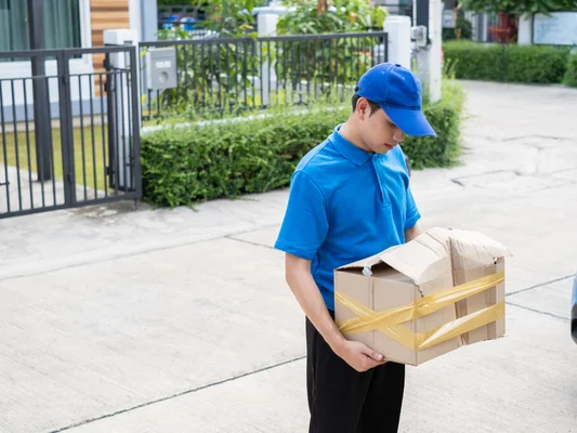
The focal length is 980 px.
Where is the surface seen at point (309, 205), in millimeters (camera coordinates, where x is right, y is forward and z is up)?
(63, 3030, 35)

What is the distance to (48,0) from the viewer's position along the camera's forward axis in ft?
47.3

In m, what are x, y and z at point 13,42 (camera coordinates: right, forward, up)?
(-3.98, 14.20, 2.52)

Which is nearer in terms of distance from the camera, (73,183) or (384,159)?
(384,159)

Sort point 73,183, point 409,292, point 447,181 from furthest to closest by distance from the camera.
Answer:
point 447,181
point 73,183
point 409,292

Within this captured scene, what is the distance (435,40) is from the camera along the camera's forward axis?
1181cm

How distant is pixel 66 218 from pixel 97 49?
153 centimetres

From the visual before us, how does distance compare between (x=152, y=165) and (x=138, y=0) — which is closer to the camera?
(x=152, y=165)

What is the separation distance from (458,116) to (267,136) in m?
2.96

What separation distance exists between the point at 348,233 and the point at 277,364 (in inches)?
92.6

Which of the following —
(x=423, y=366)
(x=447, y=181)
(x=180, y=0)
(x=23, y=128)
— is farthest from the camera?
(x=180, y=0)

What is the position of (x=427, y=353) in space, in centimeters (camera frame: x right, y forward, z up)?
(42, 295, -41)

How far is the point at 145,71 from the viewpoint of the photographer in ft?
31.4

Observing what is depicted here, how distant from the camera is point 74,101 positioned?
1472 centimetres

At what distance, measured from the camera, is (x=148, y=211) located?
29.5ft

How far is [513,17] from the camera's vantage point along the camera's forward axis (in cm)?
2491

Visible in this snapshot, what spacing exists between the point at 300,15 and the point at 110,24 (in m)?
4.39

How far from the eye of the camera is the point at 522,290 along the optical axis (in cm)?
664

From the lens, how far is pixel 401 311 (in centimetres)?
288

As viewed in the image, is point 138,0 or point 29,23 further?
point 138,0

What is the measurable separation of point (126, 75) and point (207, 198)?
1.41 m

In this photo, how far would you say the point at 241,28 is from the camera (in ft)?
34.7

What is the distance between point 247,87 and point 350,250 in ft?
23.9
